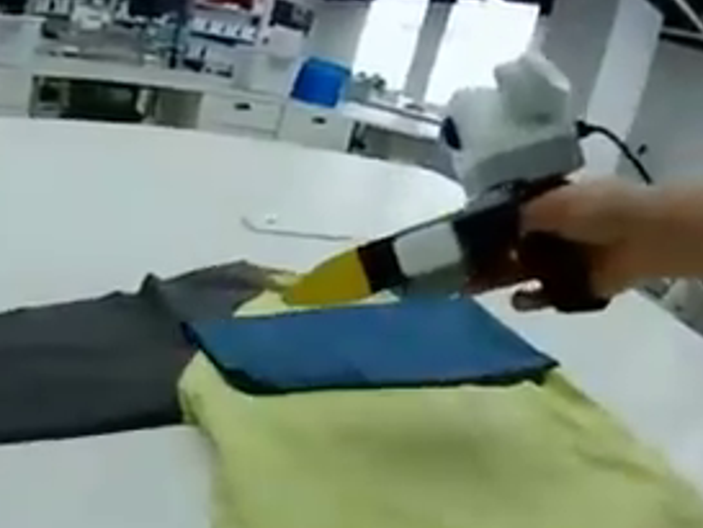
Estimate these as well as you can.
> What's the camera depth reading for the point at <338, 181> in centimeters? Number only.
95.8
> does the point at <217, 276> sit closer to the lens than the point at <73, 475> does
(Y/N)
N
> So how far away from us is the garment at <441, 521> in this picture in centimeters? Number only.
25.3
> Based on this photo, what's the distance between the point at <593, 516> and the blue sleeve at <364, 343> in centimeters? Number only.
20.8
